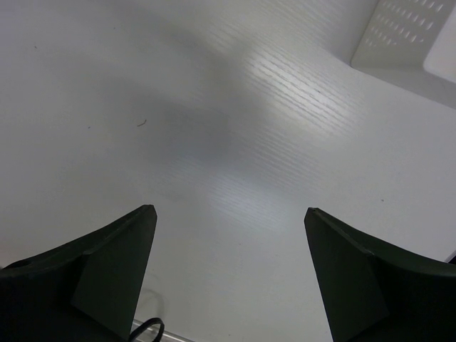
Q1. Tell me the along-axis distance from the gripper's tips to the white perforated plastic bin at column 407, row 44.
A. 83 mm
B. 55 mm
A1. A. 83 mm

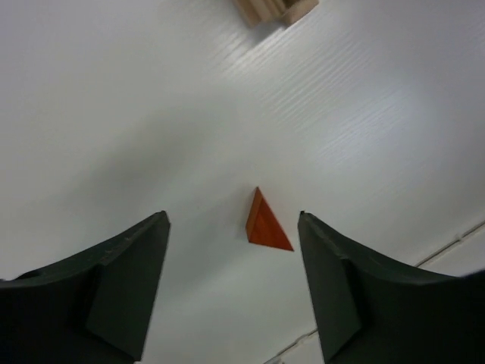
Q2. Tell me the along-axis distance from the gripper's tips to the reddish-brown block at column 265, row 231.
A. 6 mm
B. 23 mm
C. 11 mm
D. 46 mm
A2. D. 46 mm

